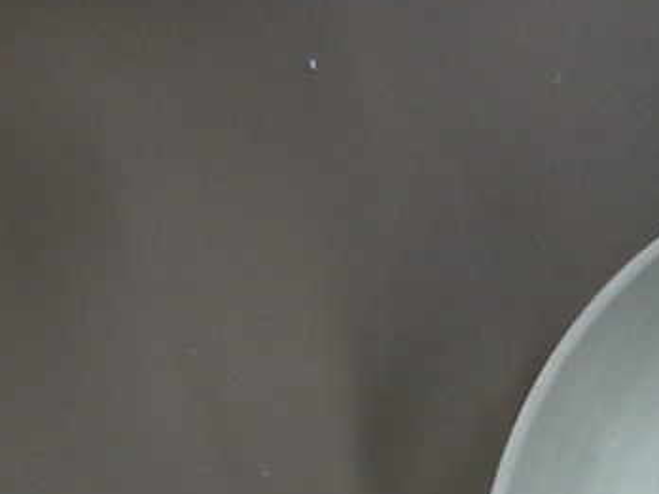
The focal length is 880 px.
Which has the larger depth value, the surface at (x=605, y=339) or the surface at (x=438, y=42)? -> The surface at (x=438, y=42).
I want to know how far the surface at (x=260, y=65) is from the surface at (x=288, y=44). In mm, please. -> Roughly 9 millimeters.
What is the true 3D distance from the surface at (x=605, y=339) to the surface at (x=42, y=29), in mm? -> Roughly 150 millimeters.
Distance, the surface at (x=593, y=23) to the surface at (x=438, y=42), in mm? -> Roughly 40 millimeters.
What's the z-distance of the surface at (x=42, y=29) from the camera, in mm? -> Roughly 223 millimeters.
